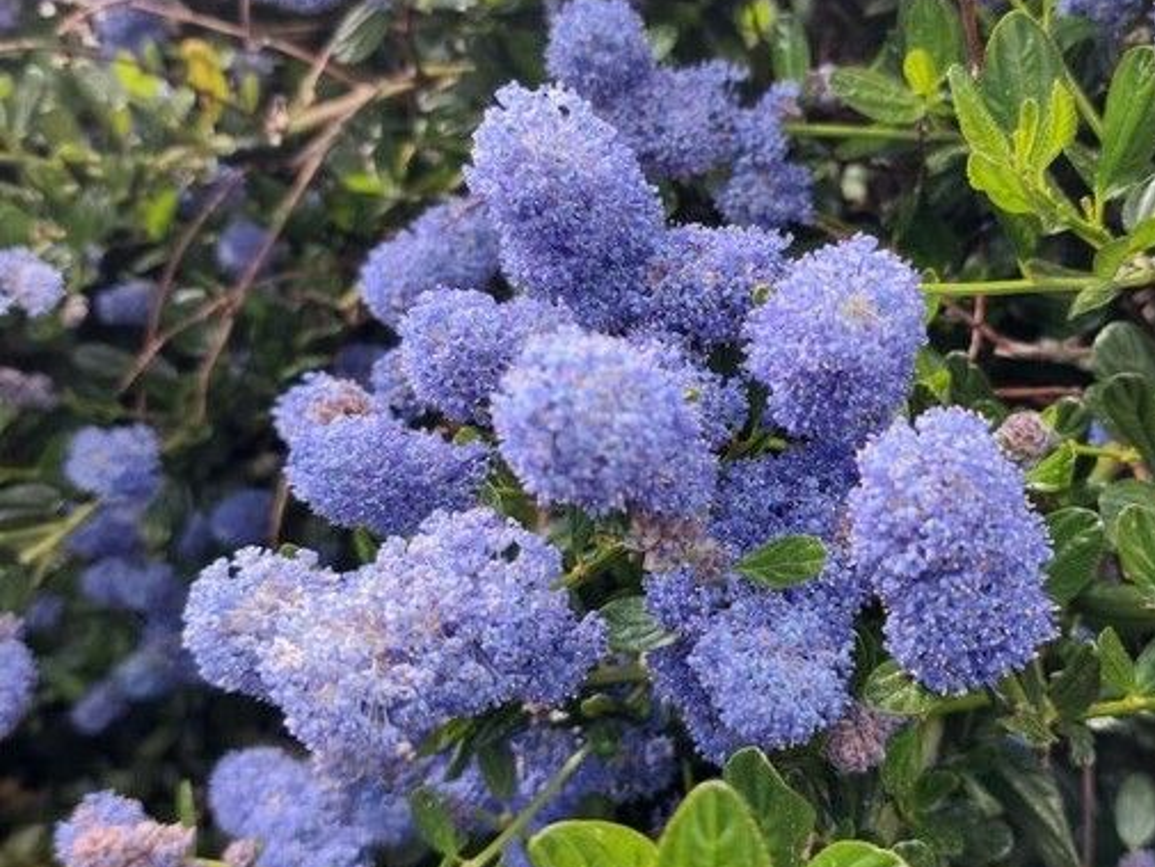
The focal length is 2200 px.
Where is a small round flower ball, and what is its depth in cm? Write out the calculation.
Pixel: (950, 550)
Opposite edges: (920, 417), (984, 685)
Span in pixels = sqrt((984 - 920)^2 + (685 - 417)^2) = 276 px
Actual span: about 3.7 cm
Distance from the camera = focal length * actual span / span in pixels = 2200 * 3.7 / 276 = 29.5 cm
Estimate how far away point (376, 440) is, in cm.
33.1
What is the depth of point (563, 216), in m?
0.323
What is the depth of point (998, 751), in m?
0.356
